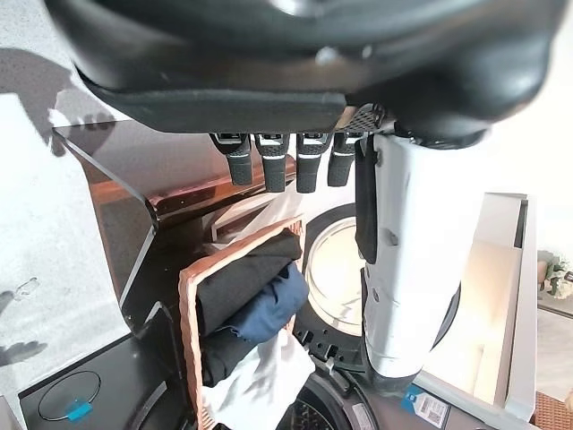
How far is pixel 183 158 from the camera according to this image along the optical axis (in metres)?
0.448

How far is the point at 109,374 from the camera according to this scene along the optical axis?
0.587 m

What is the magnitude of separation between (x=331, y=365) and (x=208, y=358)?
0.283m

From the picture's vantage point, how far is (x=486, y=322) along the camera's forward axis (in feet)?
2.088

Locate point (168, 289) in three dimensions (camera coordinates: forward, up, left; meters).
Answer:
(0.455, -0.127, 0.199)

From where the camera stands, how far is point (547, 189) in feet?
4.653

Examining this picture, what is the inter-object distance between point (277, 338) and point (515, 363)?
0.447 metres

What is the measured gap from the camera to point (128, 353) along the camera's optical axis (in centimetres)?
63.2

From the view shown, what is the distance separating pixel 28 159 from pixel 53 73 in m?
0.153

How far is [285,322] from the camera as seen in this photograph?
1.626ft

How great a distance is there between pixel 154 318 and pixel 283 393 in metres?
0.261

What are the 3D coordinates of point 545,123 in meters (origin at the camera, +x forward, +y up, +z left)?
(1.317, 0.407, -1.184)

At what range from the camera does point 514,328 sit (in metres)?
0.599

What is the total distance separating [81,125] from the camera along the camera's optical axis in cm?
52.5

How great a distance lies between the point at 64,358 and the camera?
0.598m

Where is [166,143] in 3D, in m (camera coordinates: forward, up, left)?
(0.489, 0.114, 0.218)

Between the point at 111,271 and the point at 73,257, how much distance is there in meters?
0.081

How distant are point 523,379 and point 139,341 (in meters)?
0.772
